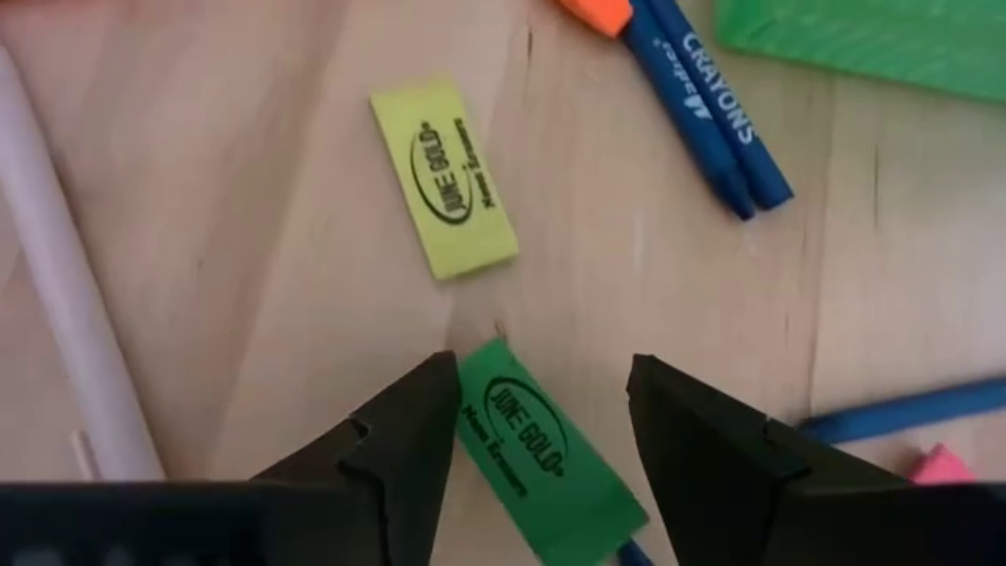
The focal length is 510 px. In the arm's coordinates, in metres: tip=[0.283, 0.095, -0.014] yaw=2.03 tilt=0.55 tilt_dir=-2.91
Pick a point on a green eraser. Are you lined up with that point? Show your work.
Green eraser: pixel (549, 448)
Where the gripper would land: (541, 371)
Error right in the picture ≈ 0.001 m
Error up in the picture ≈ -0.017 m
Picture right, in the arm's axes = (cos(yaw), sin(yaw)) = (cos(2.03), sin(2.03)) = (-0.443, 0.896)
Picture up, in the arm's axes = (-sin(yaw), cos(yaw)) = (-0.896, -0.443)
Move = error right × picture right + error up × picture up = 0.001 × (-0.443, 0.896) + (-0.017) × (-0.896, -0.443) = (0.015, 0.008) m
Goal = tip + move = (0.283, 0.095) + (0.015, 0.008) = (0.298, 0.103) m
Distance to move = √(0.015² + 0.008²) = 0.017 m
Lined up (within 0.02 m)? 0.017 < 0.02, so yes
